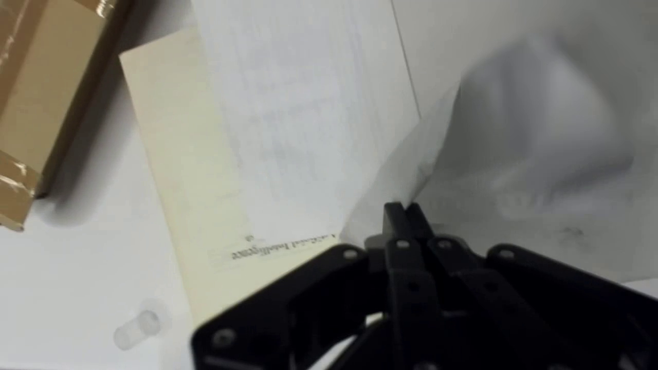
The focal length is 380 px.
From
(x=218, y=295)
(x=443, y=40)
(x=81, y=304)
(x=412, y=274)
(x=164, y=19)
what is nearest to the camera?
(x=412, y=274)

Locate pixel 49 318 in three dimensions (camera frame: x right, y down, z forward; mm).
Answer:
(-295, 138, 394)

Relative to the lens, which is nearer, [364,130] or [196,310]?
[364,130]

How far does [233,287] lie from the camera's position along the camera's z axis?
288 mm

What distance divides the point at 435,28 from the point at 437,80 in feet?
0.106

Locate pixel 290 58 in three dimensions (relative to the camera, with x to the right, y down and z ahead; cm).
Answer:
(-2.9, -8.9, 26.3)

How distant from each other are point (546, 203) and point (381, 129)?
0.110 m

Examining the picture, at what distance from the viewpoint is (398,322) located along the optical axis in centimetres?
8.3

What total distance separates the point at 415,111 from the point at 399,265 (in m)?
0.157

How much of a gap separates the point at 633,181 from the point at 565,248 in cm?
5.2

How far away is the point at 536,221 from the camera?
232mm

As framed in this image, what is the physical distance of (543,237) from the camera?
232mm

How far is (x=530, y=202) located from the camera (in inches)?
8.89

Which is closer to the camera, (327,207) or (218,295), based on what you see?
(327,207)

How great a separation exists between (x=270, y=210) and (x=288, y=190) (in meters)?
0.021

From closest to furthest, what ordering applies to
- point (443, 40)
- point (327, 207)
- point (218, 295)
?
point (443, 40) → point (327, 207) → point (218, 295)

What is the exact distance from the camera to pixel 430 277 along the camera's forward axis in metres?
0.102

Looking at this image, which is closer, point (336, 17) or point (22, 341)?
point (336, 17)

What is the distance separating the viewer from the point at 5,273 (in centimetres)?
40.4

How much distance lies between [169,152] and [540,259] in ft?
0.866

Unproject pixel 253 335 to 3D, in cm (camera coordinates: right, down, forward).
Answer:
(-1.8, 3.4, 8.7)

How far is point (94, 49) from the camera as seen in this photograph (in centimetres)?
28.7

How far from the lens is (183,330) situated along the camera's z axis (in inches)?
14.05
